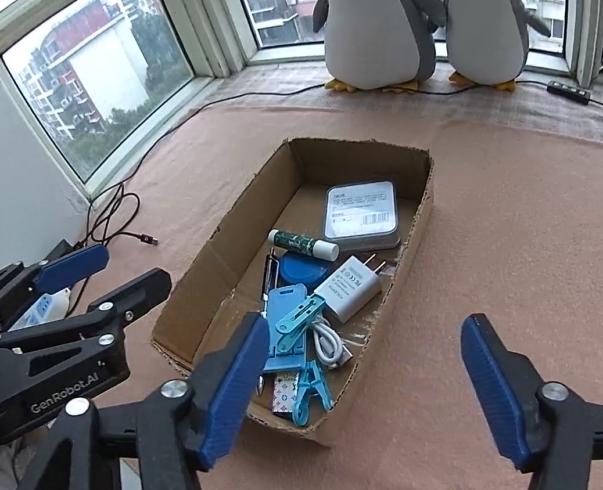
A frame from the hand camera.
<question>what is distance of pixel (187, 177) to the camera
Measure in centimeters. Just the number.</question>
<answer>52.6</answer>
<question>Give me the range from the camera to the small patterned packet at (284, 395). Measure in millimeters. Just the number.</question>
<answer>262</answer>
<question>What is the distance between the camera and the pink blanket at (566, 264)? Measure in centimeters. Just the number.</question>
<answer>25.6</answer>
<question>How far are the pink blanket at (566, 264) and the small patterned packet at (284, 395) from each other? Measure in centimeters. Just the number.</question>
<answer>26.7</answer>
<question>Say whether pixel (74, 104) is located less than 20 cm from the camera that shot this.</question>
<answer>no</answer>
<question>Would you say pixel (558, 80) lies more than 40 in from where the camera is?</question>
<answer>no</answer>
